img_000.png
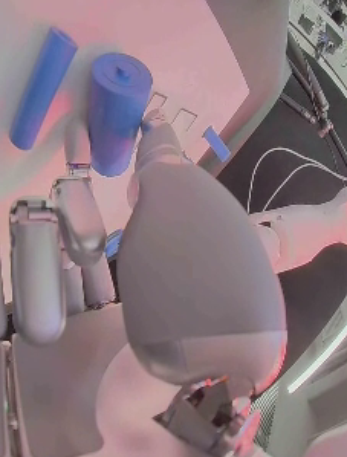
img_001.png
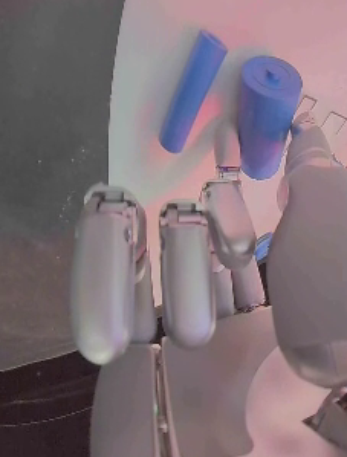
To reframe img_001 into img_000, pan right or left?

Right.

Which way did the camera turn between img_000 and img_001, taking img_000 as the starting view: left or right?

Left.

